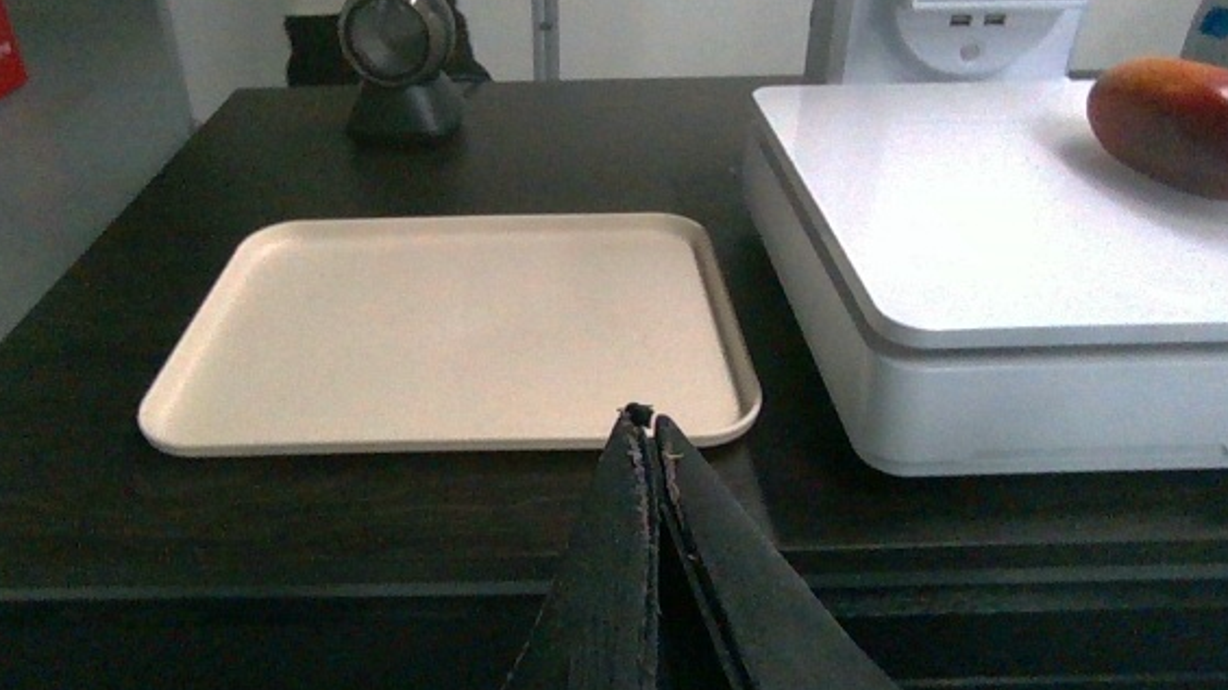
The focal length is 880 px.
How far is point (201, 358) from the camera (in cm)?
47.4
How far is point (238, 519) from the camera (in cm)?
37.9
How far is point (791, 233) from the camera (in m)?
0.472
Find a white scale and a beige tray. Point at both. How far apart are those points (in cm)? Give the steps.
White scale: pixel (1033, 351), depth ≈ 34.5 cm
Beige tray: pixel (379, 331), depth ≈ 49.6 cm
Offset across the image ≈ 28.9 cm
Depth offset = 49.6 - 34.5 = 15.1 cm
Distance = √(offset across the image² + depth offset²) = √(28.9² + 15.1²) = 32.6 cm
